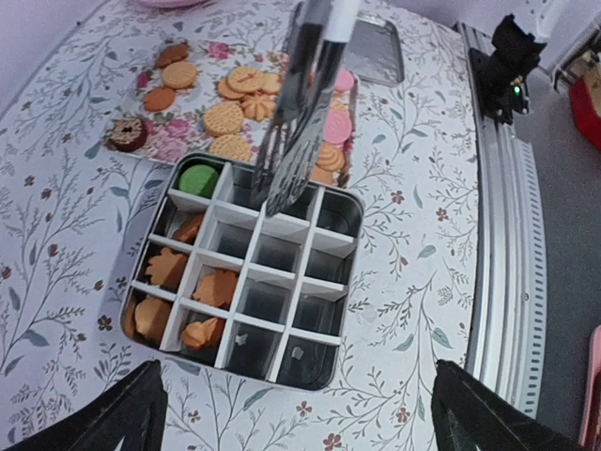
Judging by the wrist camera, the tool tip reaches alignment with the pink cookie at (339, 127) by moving up.
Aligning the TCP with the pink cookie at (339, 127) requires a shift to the right.
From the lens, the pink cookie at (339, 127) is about 368 mm away.
